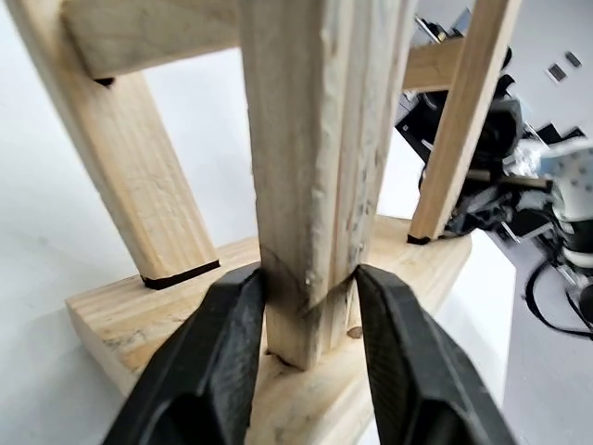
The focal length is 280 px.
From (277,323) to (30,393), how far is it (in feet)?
0.431

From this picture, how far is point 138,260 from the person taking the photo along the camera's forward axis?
12.8 cm

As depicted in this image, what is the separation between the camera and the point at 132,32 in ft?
0.259

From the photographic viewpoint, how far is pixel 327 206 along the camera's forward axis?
72 mm

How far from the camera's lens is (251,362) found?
0.075 m

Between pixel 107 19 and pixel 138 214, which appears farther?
pixel 138 214

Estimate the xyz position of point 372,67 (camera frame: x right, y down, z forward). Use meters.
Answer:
(0.016, -0.041, 0.065)

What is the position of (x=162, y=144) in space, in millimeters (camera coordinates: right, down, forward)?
(-59, -41, 115)

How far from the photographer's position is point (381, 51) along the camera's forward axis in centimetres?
6.4

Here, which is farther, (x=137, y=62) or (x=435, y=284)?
(x=435, y=284)

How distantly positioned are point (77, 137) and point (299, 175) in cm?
8.7

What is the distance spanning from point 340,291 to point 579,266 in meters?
0.318

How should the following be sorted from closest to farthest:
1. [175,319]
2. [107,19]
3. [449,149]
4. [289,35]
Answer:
[289,35], [107,19], [175,319], [449,149]

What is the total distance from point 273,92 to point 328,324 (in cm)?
7.1

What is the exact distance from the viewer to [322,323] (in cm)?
9.2

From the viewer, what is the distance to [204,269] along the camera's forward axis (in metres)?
0.143

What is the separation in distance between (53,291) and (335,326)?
0.158 meters

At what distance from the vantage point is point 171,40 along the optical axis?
76 millimetres

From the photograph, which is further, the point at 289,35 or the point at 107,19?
the point at 107,19

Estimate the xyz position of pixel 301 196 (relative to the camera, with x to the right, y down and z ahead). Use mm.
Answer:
(-1, -12, 70)

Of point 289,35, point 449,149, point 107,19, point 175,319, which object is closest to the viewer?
point 289,35

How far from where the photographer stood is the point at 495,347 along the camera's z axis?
1.334 ft

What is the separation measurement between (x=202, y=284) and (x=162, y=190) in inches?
1.86
